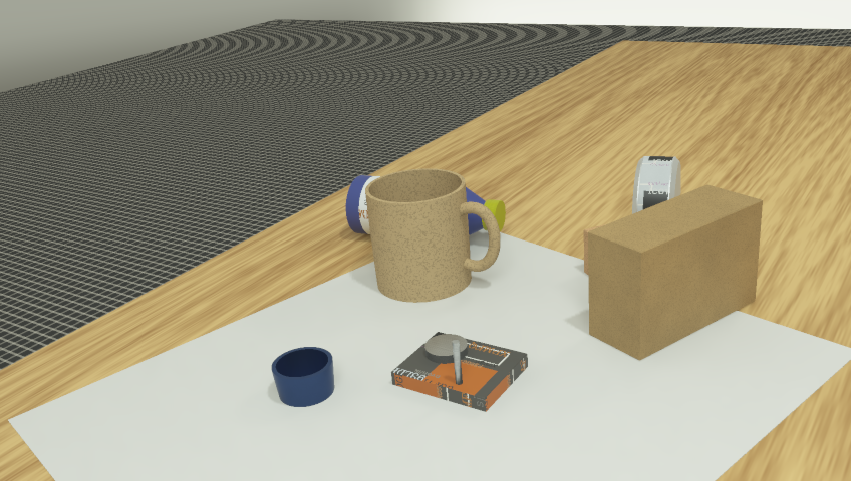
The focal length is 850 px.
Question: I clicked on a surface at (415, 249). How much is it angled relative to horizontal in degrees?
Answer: 90

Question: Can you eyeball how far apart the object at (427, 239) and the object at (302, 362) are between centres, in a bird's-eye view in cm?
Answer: 19

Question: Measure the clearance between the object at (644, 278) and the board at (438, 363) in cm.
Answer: 6

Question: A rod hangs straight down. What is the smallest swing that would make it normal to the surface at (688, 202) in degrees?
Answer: 0

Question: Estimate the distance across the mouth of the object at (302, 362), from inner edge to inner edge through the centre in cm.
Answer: 4

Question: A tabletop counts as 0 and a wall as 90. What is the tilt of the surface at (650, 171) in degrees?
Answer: 28

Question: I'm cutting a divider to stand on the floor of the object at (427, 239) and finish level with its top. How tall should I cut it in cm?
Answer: 9

